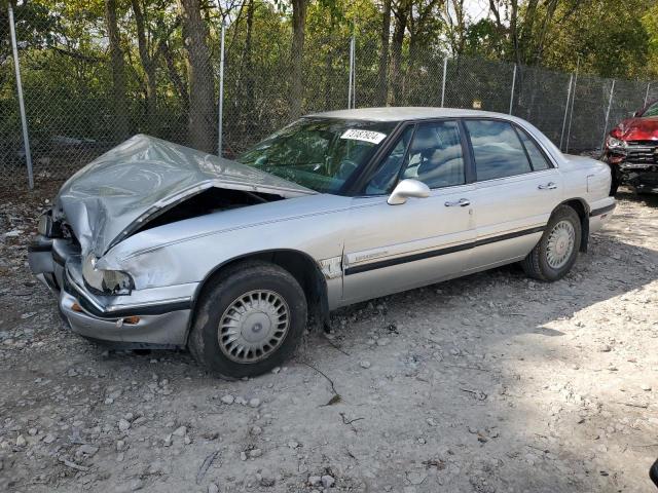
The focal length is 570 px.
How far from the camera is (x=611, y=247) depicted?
6.50 metres

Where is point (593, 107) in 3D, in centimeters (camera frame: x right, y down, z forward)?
(752, -396, 1612)

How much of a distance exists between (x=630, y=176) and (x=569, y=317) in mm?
5180

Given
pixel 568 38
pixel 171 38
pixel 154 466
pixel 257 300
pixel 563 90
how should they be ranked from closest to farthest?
pixel 154 466
pixel 257 300
pixel 171 38
pixel 563 90
pixel 568 38

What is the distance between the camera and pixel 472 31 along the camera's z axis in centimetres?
1608

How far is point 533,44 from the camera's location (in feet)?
55.1

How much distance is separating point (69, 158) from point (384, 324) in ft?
18.5

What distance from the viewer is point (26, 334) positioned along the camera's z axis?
3844 mm

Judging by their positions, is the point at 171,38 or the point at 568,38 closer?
the point at 171,38

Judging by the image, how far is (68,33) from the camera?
7.59 m

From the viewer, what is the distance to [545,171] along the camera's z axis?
4945 millimetres

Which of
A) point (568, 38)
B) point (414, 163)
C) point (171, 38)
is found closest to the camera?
point (414, 163)

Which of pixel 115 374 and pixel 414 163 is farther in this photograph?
pixel 414 163

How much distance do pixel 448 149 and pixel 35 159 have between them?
5.80 metres

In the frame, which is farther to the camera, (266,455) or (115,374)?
(115,374)

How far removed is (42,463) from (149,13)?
25.5ft

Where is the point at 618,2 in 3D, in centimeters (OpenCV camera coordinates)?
(871, -735, 1709)

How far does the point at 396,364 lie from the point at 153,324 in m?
1.55

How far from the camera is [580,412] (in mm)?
3193

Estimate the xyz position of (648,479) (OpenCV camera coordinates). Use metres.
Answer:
(1.51, 1.10, 2.69)

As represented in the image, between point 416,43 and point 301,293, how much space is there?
549 inches

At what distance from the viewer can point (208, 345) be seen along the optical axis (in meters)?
3.20

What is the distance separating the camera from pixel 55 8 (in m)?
7.61
